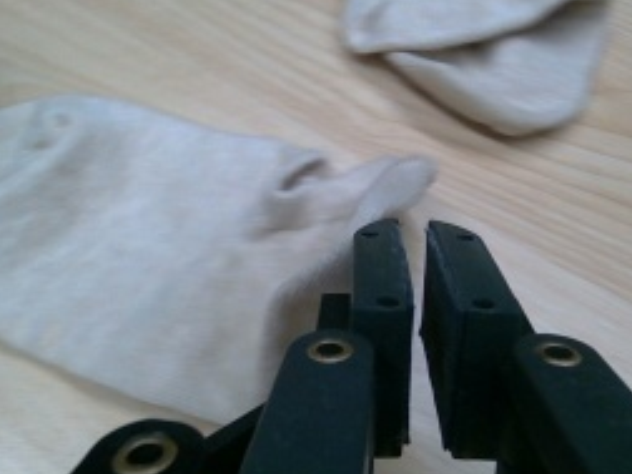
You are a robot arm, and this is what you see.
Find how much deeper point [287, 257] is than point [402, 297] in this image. ~6.5 centimeters.
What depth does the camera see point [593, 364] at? ~6.4 centimeters.
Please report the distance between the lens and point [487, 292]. ~7.5 centimeters.
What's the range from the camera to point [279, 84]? ~19.3 centimeters.
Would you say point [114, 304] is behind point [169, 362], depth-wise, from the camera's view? Yes.
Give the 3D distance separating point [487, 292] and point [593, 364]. ~1.7 centimeters.
